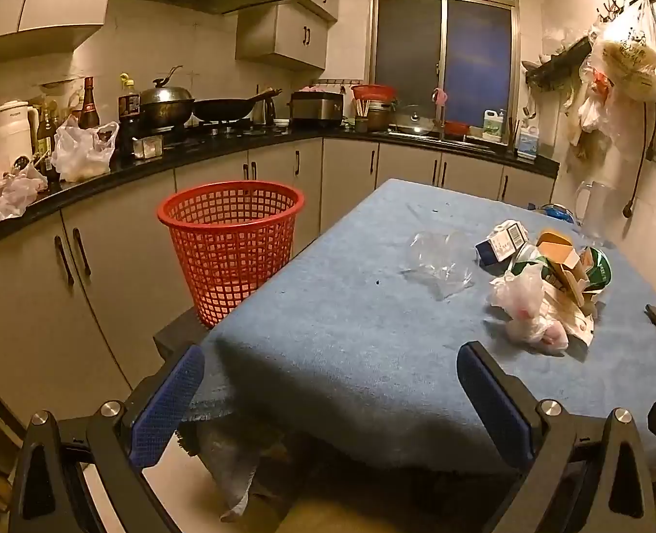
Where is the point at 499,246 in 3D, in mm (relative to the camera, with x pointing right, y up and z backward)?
(232, 26, -357)

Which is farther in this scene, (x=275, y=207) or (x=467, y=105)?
(x=467, y=105)

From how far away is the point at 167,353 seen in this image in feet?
1.262

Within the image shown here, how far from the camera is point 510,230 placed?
14.35 inches

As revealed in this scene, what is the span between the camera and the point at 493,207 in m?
0.663

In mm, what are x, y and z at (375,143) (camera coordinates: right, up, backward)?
(277, 713, -1621)

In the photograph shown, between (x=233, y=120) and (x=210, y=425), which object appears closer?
(x=210, y=425)

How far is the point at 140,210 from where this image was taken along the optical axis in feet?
2.326

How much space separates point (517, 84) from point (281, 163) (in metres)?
1.762

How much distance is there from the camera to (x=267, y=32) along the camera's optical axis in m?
1.318

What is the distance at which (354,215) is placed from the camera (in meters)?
0.510

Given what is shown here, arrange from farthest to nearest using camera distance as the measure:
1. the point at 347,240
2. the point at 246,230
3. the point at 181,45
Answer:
the point at 181,45, the point at 347,240, the point at 246,230

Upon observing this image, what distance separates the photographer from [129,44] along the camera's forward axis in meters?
0.807

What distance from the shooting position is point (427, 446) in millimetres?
181

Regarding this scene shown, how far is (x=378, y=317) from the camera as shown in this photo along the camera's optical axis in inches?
10.71

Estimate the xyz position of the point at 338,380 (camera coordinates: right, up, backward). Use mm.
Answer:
(8, -84, -209)

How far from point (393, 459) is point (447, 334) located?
0.400ft

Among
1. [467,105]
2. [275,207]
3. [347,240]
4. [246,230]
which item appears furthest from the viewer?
[467,105]

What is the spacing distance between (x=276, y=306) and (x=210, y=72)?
5.474 ft

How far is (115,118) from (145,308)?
851mm

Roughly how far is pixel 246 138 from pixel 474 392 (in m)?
1.215

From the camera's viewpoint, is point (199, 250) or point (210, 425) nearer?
point (210, 425)

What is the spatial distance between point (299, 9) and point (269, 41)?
393 mm
